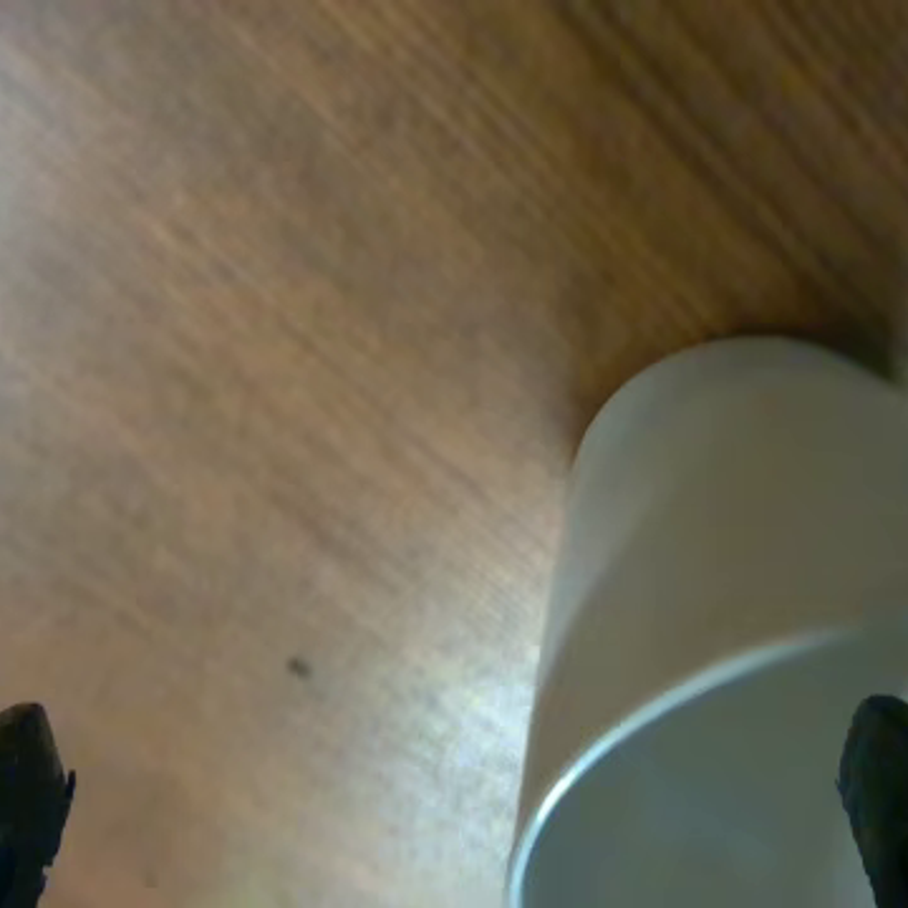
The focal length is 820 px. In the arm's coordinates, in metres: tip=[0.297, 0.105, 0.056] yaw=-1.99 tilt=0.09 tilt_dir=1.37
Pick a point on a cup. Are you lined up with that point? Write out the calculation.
Cup: pixel (760, 581)
Spot straight below the gripper: (488, 474)
Gap right in the picture ≈ 0.028 m
Gap up in the picture ≈ 0.030 m (measured parallel to the ground, though from here the point appears below the landing spot)
Picture right, in the arm's axes = (cos(yaw), sin(yaw)) = (cos(-1.99), sin(-1.99)) = (-0.407, -0.913)
Picture up, in the arm's axes = (-sin(yaw), cos(yaw)) = (0.913, -0.407)
Move = gap right × picture right + gap up × picture up = 0.028 × (-0.407, -0.913) + 0.030 × (0.913, -0.407) = (0.016, -0.038) m
Target = tip + move = (0.297, 0.105) + (0.016, -0.038) = (0.313, 0.067) m
Distance to move = √(0.016² + (-0.038)²) = 0.041 m
Lined up (within 0.02 m)? 0.041 ≥ 0.02, so no
